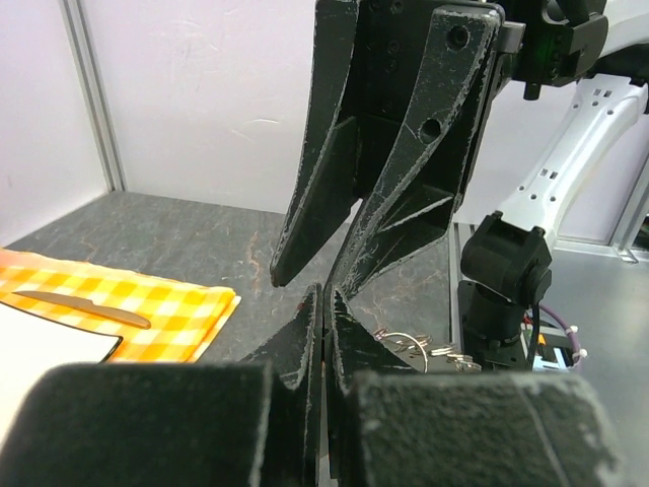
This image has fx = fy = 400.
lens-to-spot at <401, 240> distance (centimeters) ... 19.0
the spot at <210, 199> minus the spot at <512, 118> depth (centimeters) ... 19.0
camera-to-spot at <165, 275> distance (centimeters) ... 58.4
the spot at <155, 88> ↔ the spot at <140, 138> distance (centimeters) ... 11.5
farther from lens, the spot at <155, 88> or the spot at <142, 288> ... spot at <155, 88>
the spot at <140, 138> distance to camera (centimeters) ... 82.4
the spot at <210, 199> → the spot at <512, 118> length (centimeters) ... 60.5
